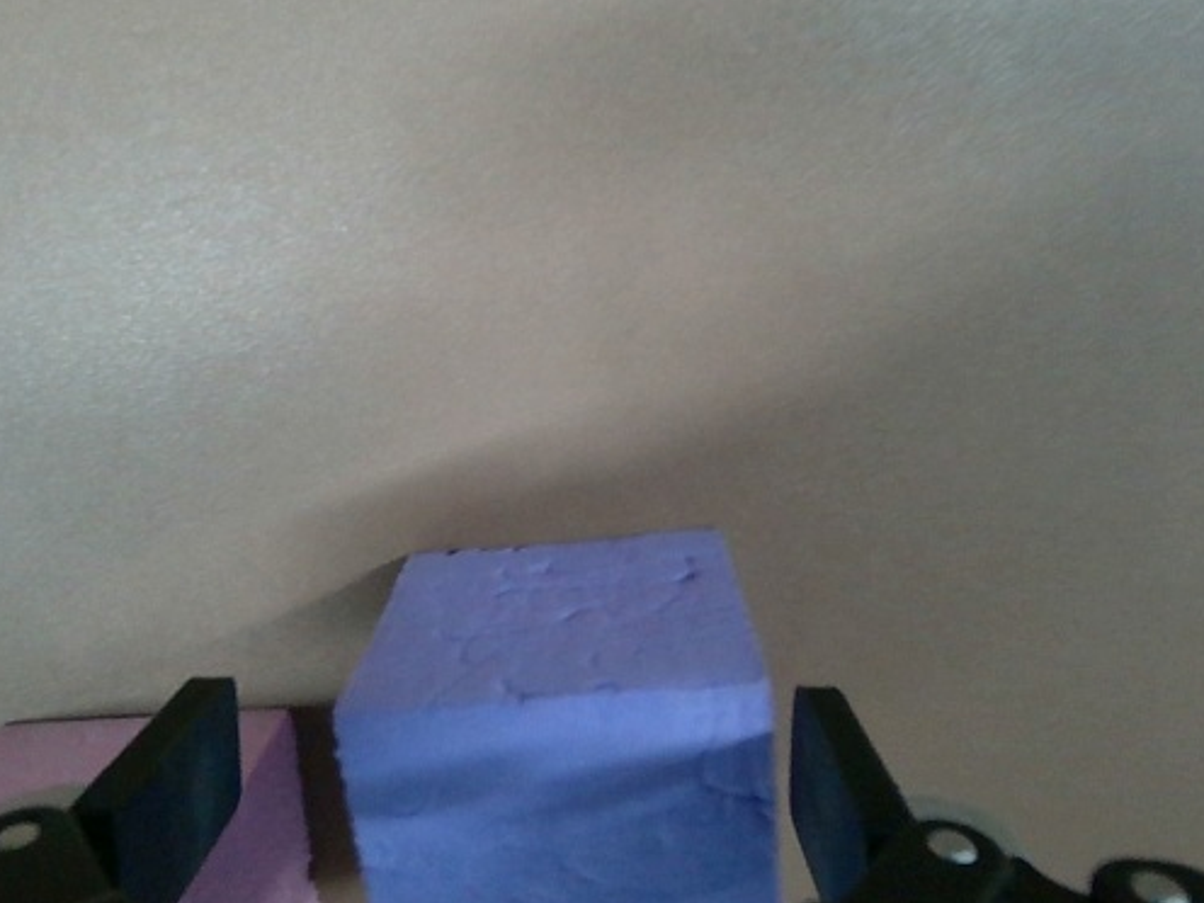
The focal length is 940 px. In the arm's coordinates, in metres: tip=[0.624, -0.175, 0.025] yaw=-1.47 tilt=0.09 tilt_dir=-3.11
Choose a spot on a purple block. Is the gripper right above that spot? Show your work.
Purple block: at (564, 719)
Spot straight below the gripper: (516, 735)
Offset right in the image ≈ 0.009 m
Offset up in the image ≈ 0.020 m
Image right, in the arm's axes = (cos(yaw), sin(yaw)) = (cos(-1.47), sin(-1.47)) = (0.101, -0.995)
Image up, in the arm's axes = (-sin(yaw), cos(yaw)) = (0.995, 0.101)
Move = offset right · image right + offset up · image up = 0.009 · (0.101, -0.995) + 0.020 · (0.995, 0.101) = (0.021, -0.007) m
Target = tip + move = (0.624, -0.175) + (0.021, -0.007) = (0.645, -0.182) m
Length of the move = √(0.021² + (-0.007)²) = 0.022 m
Lined up (within 0.02 m)? 0.022 ≥ 0.02, so no
